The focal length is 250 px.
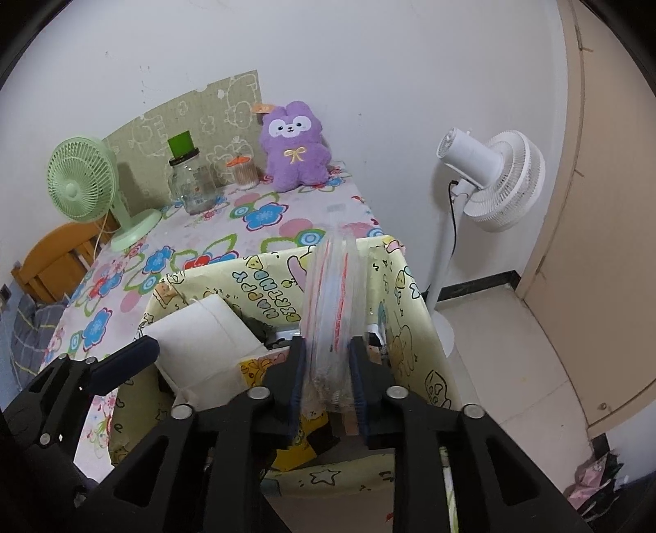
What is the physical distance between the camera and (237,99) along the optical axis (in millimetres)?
461

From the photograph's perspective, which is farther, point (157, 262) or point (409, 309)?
point (157, 262)

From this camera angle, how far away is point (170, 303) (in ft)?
0.594

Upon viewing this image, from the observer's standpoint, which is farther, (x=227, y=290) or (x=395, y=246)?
(x=227, y=290)

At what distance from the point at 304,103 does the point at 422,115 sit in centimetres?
31.7

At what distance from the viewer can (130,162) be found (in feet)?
1.600

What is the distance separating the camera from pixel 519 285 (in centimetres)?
102.4

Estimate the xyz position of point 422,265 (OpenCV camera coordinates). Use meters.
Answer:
(0.365, -0.058, 0.903)

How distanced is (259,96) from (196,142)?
19.7 centimetres

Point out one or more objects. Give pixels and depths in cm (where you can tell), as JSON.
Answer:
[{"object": "yellow cartoon tissue pack", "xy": [258, 369]}, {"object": "white soft pack", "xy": [201, 336], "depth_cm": 14.8}, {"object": "wooden chair", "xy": [53, 263]}, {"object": "yellow cartoon-print fabric bin", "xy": [414, 336], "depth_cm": 13.1}, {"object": "white floor fan", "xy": [496, 181], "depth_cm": 46.1}]

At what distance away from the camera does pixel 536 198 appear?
37.9 centimetres

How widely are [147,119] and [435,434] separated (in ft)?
2.516

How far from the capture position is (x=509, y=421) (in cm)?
65.1

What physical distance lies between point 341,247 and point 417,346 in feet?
0.232

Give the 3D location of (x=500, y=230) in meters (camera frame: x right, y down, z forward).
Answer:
(0.426, -0.123, 0.501)

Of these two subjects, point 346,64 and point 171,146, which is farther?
point 346,64

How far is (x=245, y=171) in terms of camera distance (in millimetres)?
517

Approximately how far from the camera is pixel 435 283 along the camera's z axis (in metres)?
0.831
